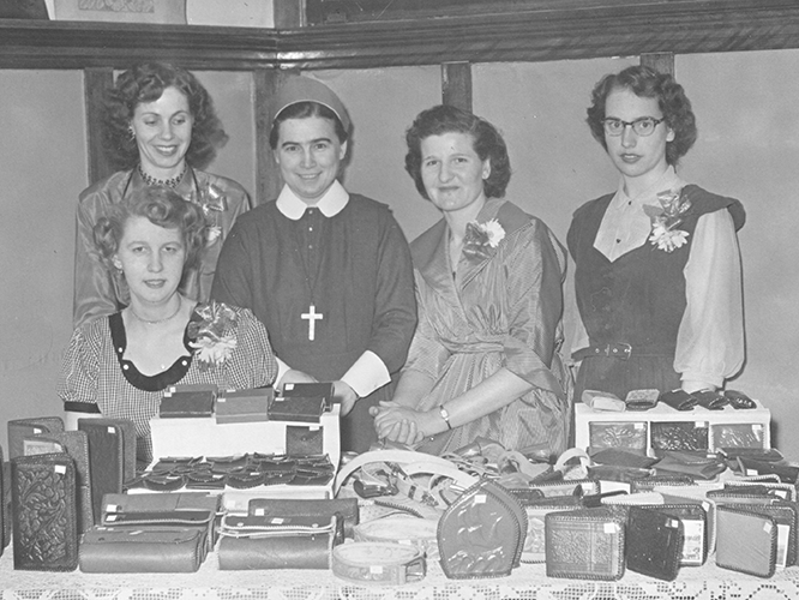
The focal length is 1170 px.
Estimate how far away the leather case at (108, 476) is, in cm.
276.5
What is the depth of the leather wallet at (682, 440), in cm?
298.6
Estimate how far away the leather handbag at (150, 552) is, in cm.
244.5
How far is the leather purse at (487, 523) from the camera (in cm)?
242.6
